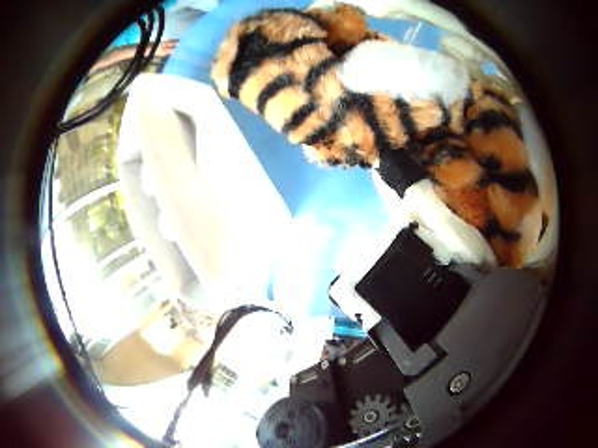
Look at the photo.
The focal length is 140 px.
camera proximity the surface at (313, 178) vs the surface at (286, 267): surface at (313, 178)
the surface at (185, 223) depth (meters): 0.09
depth to the surface at (236, 116) (meters): 0.19
the surface at (193, 277) camera depth (meters): 0.24
the surface at (299, 279) distance from viewpoint (meters): 0.28
measured depth of the surface at (342, 217) (meters): 0.20
line length the surface at (236, 116) to the surface at (185, 223) (meters): 0.21
